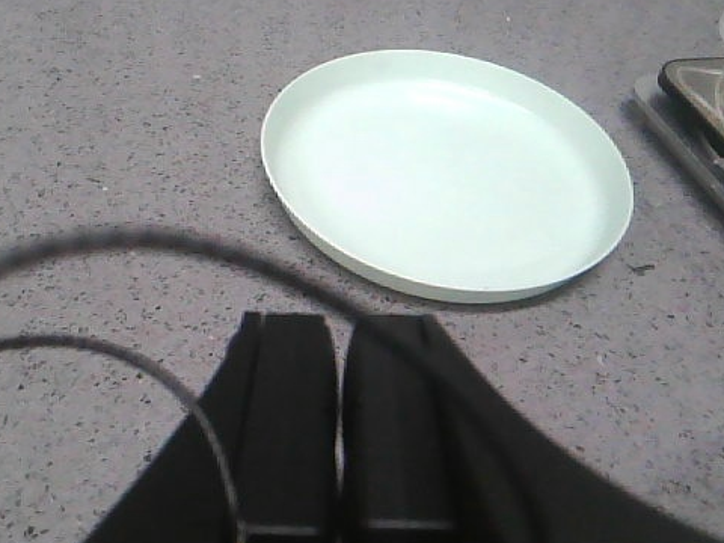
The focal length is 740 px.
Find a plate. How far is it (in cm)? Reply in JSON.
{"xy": [445, 175], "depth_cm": 38.0}
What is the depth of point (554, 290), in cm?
33.2
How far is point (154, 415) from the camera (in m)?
0.267
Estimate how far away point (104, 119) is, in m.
0.389
